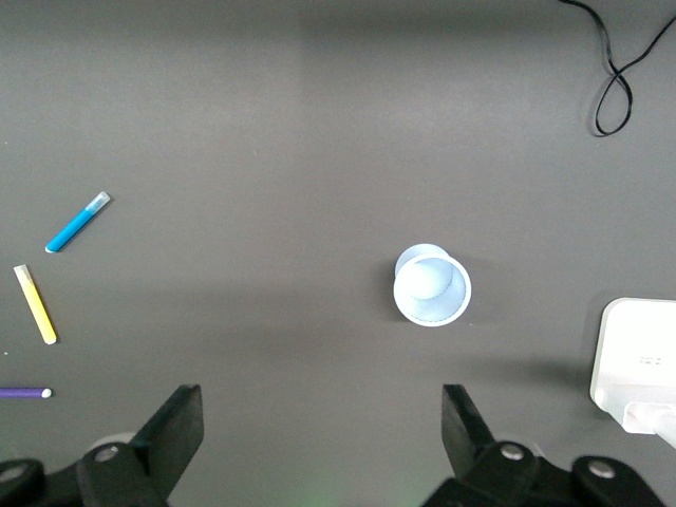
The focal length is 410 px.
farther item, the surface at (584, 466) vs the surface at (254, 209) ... The surface at (254, 209).
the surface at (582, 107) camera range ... 525 millimeters.
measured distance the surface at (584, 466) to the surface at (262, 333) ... 558 millimeters.
